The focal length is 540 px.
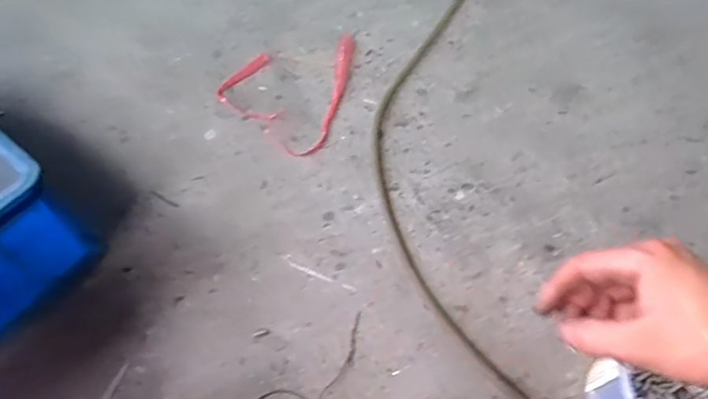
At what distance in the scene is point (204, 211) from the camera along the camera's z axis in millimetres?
592

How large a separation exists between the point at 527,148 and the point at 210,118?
38.0 centimetres

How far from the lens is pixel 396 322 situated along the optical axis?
1.707 ft

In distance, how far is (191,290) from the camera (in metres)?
0.54

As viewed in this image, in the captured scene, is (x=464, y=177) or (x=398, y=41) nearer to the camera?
(x=464, y=177)

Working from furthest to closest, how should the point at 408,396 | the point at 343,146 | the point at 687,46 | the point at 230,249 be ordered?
the point at 687,46, the point at 343,146, the point at 230,249, the point at 408,396

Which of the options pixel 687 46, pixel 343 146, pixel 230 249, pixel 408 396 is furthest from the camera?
pixel 687 46

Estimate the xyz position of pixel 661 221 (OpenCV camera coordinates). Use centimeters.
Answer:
(32.5, 2.4, 57.0)

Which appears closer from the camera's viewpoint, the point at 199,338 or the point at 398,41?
the point at 199,338

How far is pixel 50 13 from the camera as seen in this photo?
0.75 meters

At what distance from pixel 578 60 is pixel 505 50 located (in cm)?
9.2

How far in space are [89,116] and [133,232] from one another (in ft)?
0.60

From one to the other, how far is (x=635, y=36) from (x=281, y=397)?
62.8 cm

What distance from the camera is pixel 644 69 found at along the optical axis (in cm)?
68.0

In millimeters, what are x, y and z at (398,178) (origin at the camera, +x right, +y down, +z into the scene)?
(50, -24, 610)

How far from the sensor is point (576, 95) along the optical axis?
2.193ft

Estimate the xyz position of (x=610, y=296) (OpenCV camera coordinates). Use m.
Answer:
(0.177, 0.067, 0.373)

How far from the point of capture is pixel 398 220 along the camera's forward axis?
57.8 cm

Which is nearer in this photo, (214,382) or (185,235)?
(214,382)

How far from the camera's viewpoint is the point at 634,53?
2.270 feet

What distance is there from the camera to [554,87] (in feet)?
2.22

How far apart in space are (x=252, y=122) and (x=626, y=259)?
45.1 centimetres

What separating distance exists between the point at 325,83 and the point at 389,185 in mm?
173
